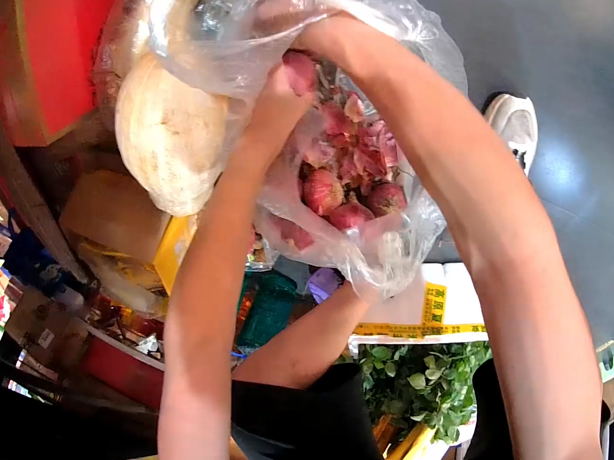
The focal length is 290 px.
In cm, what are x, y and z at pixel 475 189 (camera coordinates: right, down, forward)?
(9.1, -2.1, 13.9)

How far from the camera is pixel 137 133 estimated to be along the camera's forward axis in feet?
0.869

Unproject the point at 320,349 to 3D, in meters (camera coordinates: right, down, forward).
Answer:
(0.022, 0.190, 0.440)

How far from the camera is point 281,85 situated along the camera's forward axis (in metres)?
0.329

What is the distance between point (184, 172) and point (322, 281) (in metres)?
0.554

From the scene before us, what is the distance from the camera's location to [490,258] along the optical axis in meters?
0.141

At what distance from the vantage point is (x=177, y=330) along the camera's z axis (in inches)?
8.52

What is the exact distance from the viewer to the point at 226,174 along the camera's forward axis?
307 millimetres

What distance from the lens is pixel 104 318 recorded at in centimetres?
92.2

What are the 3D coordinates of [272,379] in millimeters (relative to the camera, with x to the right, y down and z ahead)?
(-46, 202, 359)

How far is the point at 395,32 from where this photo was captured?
19.0cm

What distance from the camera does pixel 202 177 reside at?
0.359 m

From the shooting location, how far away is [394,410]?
0.666 m
